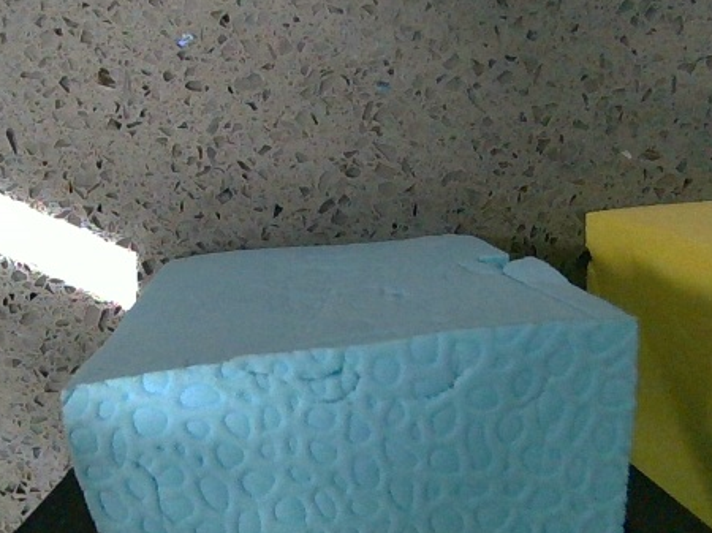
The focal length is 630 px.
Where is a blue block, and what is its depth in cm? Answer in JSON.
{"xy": [382, 427], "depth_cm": 6.3}
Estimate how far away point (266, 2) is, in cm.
11.1
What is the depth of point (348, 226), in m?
0.117
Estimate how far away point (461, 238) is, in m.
0.109
